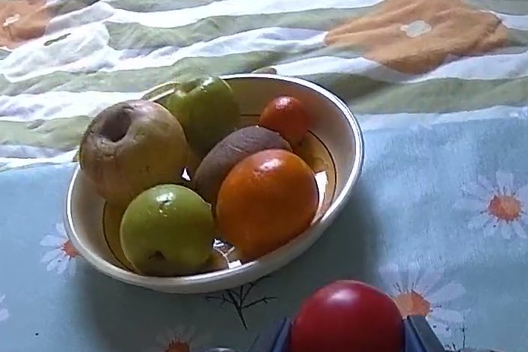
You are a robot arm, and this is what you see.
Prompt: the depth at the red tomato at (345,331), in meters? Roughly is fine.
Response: It's about 0.13 meters away.

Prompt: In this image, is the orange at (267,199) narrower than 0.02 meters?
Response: No

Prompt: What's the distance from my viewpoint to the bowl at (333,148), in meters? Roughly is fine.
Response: 0.38 meters.

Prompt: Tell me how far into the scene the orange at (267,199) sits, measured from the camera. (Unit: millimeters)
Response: The depth is 294 millimeters.

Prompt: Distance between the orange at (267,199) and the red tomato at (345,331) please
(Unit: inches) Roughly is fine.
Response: Straight line: 7 inches.

